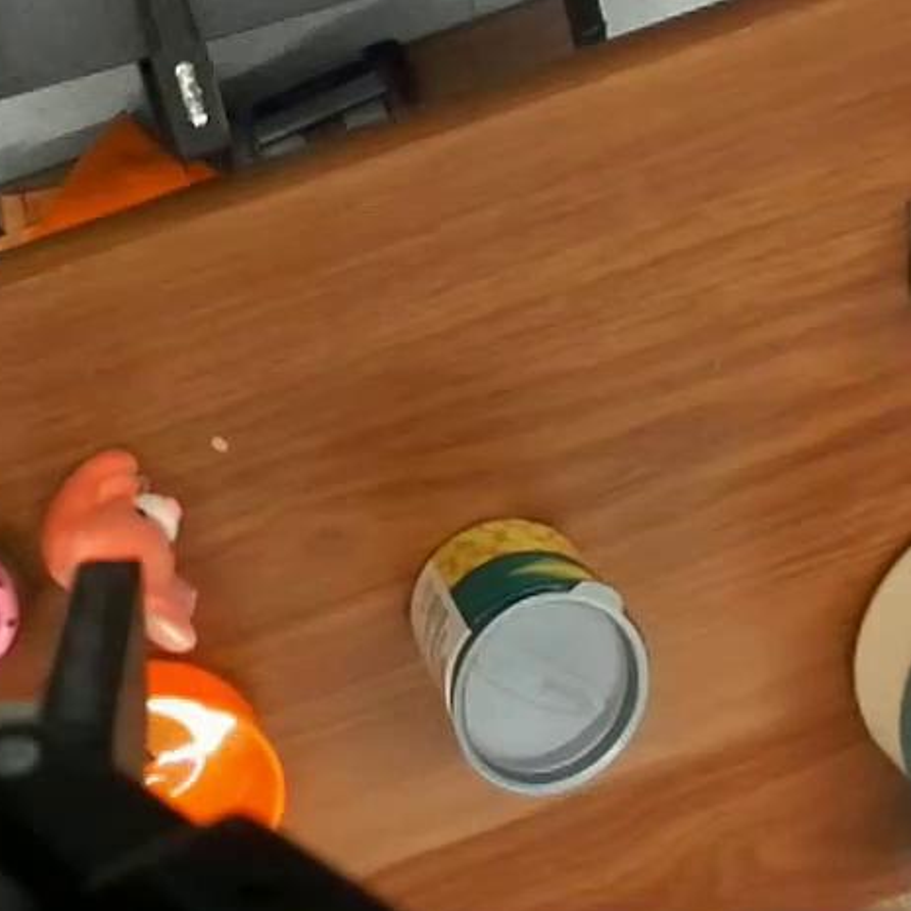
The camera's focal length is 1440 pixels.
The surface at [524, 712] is 5.7 centimetres above the table.
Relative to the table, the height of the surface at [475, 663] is 6.0 centimetres.
